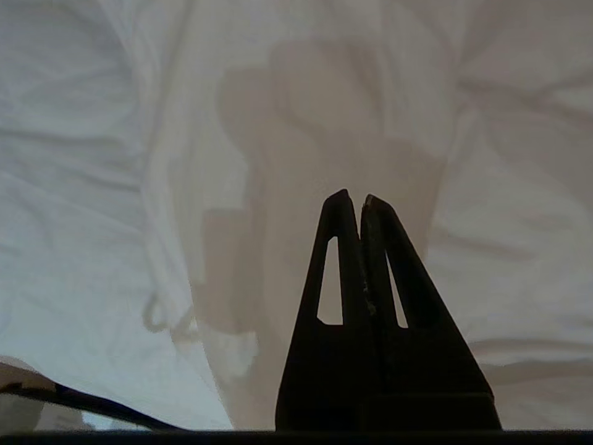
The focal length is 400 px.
the point at <91, 305> observed depth (cm): 33.3
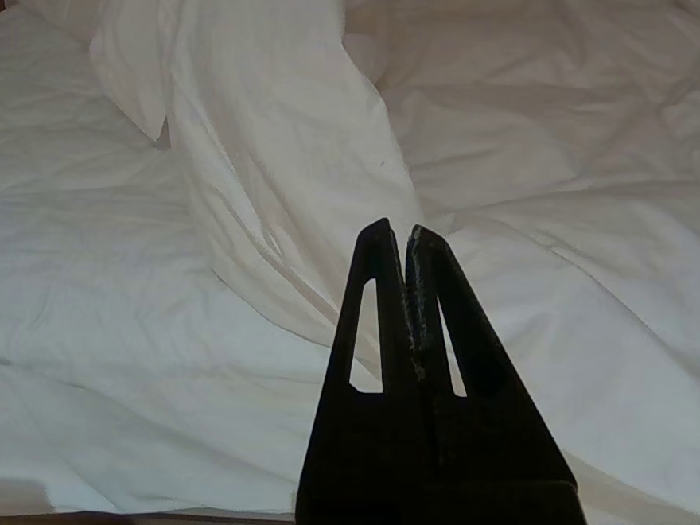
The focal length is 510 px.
the point at <550, 369> observed depth (cm): 28.2
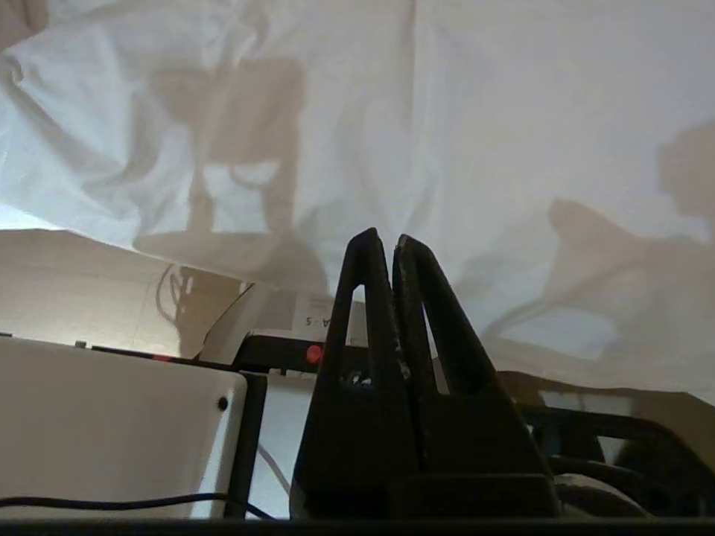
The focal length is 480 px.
the point at <588, 23> observed depth (cm): 26.8
